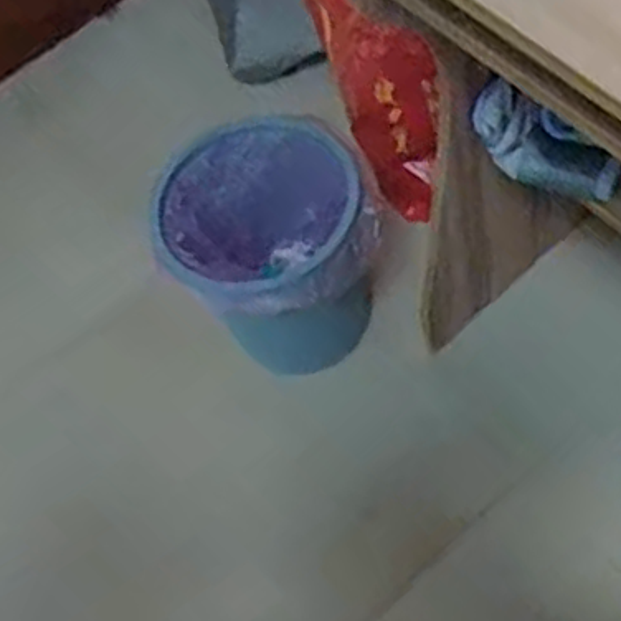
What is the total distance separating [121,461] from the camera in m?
1.207

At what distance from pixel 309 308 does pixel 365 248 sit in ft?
0.312

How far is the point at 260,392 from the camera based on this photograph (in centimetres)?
118.0

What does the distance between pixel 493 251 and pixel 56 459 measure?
630 mm

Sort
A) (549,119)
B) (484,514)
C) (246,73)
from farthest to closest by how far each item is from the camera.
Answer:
(246,73) → (484,514) → (549,119)

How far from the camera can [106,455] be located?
4.009ft

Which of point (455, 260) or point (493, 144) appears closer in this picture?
point (493, 144)

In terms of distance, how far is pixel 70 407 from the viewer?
49.51 inches

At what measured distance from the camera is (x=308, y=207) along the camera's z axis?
1218 mm

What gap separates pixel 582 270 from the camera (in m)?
1.235

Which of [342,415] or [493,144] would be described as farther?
[342,415]

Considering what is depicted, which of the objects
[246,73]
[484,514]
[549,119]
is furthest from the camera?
[246,73]

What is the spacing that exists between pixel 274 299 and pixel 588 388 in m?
0.431

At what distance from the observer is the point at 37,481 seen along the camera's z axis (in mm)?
1259

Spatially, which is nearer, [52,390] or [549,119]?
[549,119]

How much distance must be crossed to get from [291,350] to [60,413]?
1.043 feet

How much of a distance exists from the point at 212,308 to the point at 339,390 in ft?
0.801

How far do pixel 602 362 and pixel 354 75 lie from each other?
49.4 centimetres

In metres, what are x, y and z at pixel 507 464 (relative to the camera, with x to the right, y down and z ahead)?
(0.256, 0.200, 1.186)

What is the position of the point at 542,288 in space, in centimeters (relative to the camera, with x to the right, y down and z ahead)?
(31.6, -3.2, 125.4)

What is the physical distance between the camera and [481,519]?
1172 millimetres

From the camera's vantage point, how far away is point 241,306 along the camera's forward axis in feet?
3.522

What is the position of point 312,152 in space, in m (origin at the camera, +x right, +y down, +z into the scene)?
(0.007, -0.194, 1.199)
